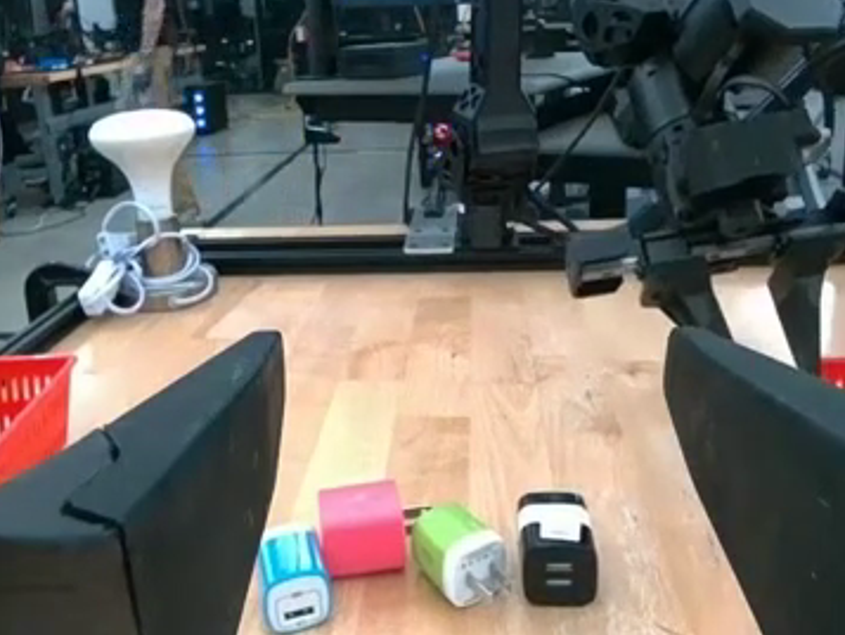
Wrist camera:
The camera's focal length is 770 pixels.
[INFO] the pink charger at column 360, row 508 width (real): 3.9 centimetres
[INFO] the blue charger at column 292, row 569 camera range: 34.0 centimetres
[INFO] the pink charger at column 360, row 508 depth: 37.0 centimetres
